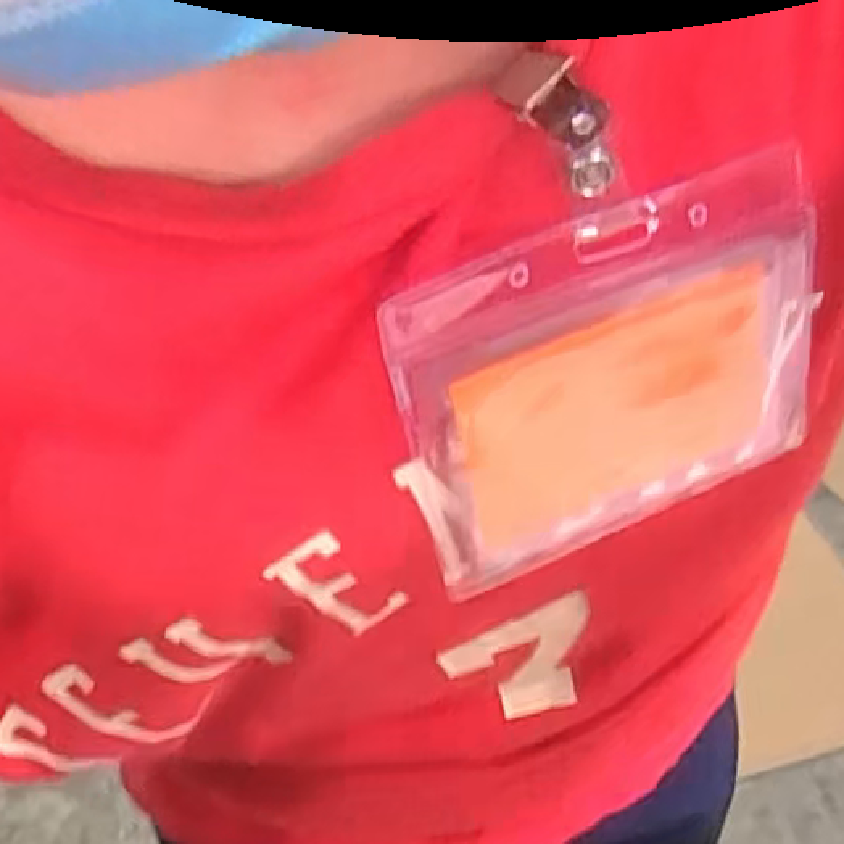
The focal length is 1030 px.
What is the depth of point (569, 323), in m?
0.224
